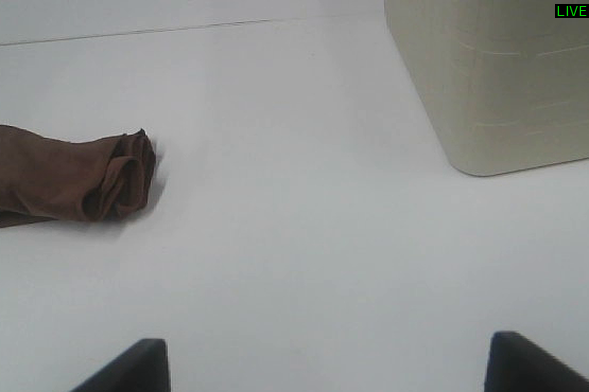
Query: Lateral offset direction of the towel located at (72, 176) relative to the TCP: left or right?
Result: left
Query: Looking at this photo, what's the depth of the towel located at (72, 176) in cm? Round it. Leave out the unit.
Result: 48
